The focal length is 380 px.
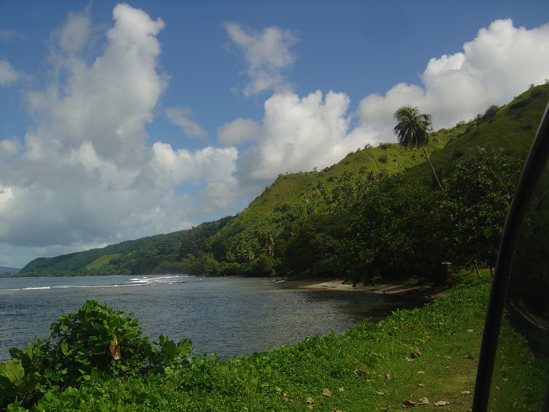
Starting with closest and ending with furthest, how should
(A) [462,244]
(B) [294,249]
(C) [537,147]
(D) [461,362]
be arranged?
(C) [537,147], (D) [461,362], (A) [462,244], (B) [294,249]

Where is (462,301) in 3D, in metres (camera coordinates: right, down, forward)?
(7.74, 3.93, 15.55)

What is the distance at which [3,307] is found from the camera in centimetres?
4253

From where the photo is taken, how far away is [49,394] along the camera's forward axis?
614 cm

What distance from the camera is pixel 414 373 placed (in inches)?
298

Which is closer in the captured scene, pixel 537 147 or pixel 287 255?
pixel 537 147

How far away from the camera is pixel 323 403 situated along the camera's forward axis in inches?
251

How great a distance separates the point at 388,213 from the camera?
115 feet

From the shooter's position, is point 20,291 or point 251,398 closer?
point 251,398

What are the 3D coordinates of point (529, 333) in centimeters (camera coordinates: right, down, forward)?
(99, 49, 147)

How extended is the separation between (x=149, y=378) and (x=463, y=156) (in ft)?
90.2

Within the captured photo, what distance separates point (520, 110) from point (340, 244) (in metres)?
46.3

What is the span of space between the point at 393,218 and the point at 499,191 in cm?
1098

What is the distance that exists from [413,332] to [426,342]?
963mm

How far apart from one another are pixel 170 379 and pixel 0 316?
36.5 metres

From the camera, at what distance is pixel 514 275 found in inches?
62.1

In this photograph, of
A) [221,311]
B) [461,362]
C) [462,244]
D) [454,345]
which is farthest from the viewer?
[221,311]

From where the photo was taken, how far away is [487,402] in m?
1.80

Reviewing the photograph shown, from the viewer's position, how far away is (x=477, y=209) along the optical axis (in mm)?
23297

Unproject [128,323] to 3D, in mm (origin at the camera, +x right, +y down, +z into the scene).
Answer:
(-3116, 2509, 8070)

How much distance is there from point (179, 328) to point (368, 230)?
21049 mm

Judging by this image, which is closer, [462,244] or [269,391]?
[269,391]

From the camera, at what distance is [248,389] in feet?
21.7
